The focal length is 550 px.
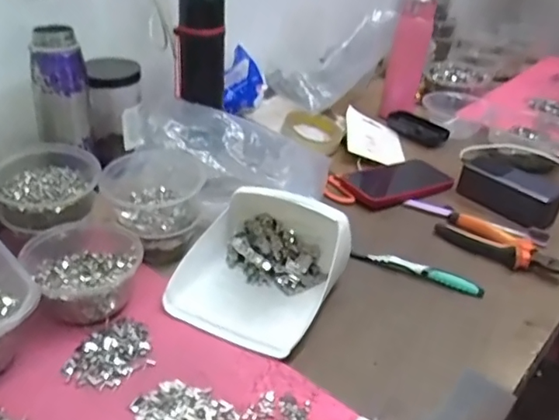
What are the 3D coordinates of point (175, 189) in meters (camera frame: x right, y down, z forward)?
(-0.128, -0.025, 0.675)

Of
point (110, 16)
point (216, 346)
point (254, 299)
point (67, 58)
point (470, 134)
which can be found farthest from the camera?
point (470, 134)

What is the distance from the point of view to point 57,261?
56.0cm

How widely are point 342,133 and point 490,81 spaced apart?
1.552 feet

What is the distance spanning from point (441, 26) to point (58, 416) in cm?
128.2

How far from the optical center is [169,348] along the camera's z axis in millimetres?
508

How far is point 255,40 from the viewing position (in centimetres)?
174.0

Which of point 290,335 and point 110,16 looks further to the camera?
point 110,16

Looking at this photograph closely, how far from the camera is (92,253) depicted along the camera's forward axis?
1.908ft

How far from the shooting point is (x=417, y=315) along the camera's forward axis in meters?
0.59

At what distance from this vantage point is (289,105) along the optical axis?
97.9 centimetres

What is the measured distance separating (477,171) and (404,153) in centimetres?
14.0

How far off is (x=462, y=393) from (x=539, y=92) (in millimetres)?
930

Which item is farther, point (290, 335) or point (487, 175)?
point (487, 175)

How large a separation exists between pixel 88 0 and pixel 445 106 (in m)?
0.69

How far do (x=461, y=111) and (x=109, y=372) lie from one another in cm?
85.2

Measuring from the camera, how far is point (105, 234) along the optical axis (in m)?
0.59

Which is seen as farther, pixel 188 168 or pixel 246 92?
pixel 246 92

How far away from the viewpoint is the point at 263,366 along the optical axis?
1.649 ft

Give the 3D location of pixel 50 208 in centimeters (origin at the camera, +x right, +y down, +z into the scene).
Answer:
(-23.9, -0.1, 56.2)

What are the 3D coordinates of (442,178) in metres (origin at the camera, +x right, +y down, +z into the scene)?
(0.251, -0.048, 0.862)

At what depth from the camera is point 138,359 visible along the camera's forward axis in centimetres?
49.3

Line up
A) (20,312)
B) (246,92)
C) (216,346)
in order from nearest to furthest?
1. (20,312)
2. (216,346)
3. (246,92)
